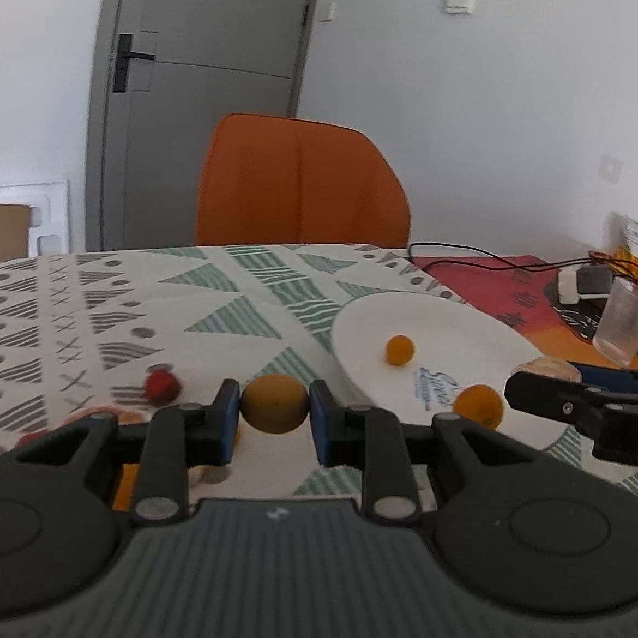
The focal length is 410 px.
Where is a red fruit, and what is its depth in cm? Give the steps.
Location: (161, 385)
Edges: (143, 387), (181, 387)
Size in pixels = 181 − 143 = 38 px
True size ≈ 2.4 cm
Distance from the camera = focal length × true size ÷ size in pixels = 410 × 2.4 ÷ 38 = 25.9 cm
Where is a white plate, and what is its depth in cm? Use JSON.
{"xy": [461, 346], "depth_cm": 34.5}
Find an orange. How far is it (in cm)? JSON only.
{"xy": [479, 402], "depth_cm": 24.1}
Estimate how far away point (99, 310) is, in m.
0.325
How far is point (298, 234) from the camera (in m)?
0.811
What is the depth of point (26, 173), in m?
1.284
